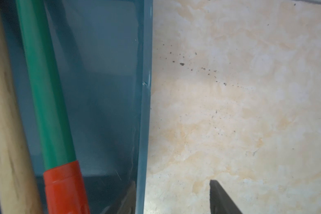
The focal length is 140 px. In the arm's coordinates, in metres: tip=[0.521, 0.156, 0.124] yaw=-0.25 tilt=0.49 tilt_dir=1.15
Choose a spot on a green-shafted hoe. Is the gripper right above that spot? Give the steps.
Green-shafted hoe: at (41, 80)
Going straight down, the gripper lands at: (168, 142)
Offset right in the picture: about -0.117 m
Offset up in the picture: about 0.068 m
Picture right, in the arm's axes = (cos(yaw), sin(yaw)) = (cos(-0.25), sin(-0.25)) = (0.969, -0.247)
Picture up, in the arm's axes = (-sin(yaw), cos(yaw)) = (0.247, 0.969)
Move = offset right * picture right + offset up * picture up = -0.117 * (0.969, -0.247) + 0.068 * (0.247, 0.969) = (-0.097, 0.095) m
New position = tip + move = (0.521, 0.156) + (-0.097, 0.095) = (0.424, 0.251) m
Distance to move = sqrt((-0.097)^2 + 0.095^2) = 0.136 m
Lined up (within 0.02 m)? 0.136 >= 0.02, so no
